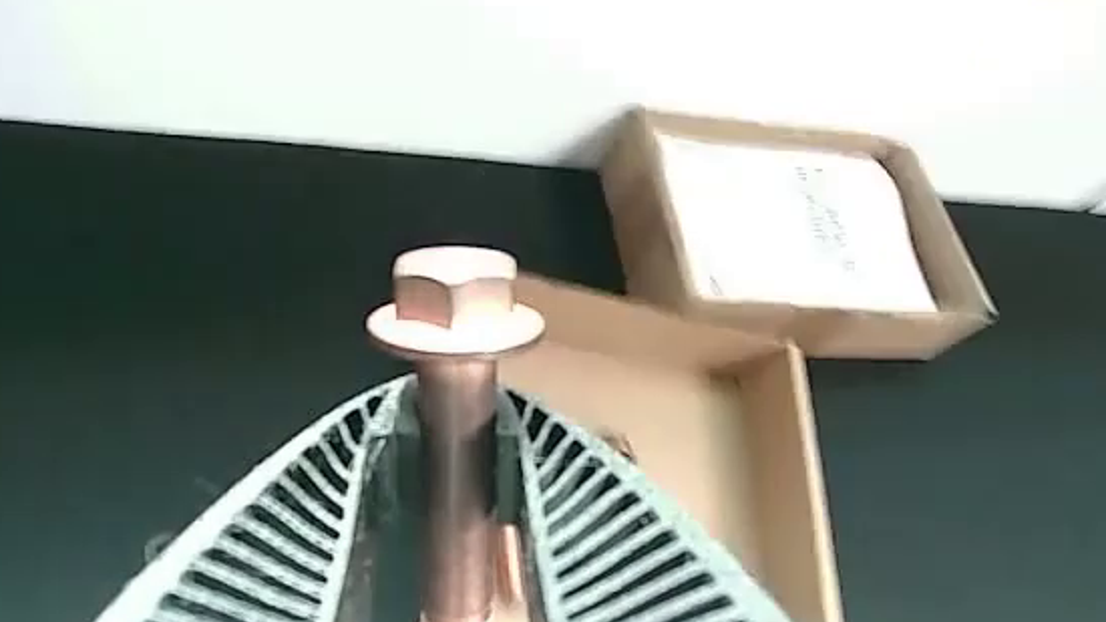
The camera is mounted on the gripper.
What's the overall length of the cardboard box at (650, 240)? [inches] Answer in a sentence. It's 7.4 in long.
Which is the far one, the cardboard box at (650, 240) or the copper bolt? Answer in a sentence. The farther one is the cardboard box.
